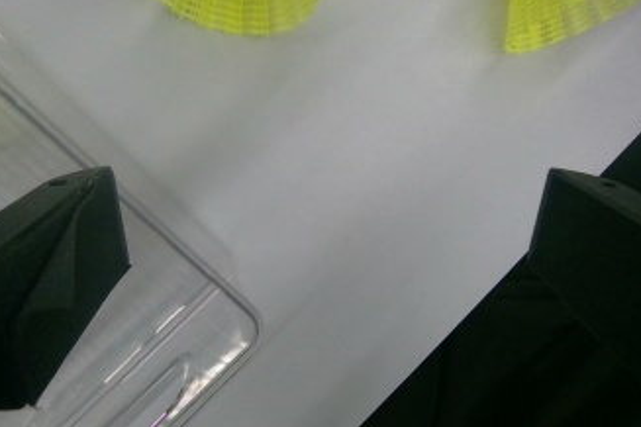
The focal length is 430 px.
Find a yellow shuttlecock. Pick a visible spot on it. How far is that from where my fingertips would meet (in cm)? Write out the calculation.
Where the fingertips would meet: pixel (328, 191), depth ~ 10.8 cm
Yellow shuttlecock: pixel (242, 4), depth ~ 18.0 cm
Forward = object depth - fingertip depth = 18.0 - 10.8 = 7.2 cm
Right of the fingertips ~ -3.4 cm
Down from the fingertips ~ -8.3 cm
Total distance = sqrt(forward**2 + right**2 + down**2) = sqrt(7.2**2 + (-3.4)**2 + (-8.3)**2) = 11.5 cm
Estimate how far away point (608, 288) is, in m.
0.076
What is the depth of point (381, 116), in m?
0.210
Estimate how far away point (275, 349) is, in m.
0.216
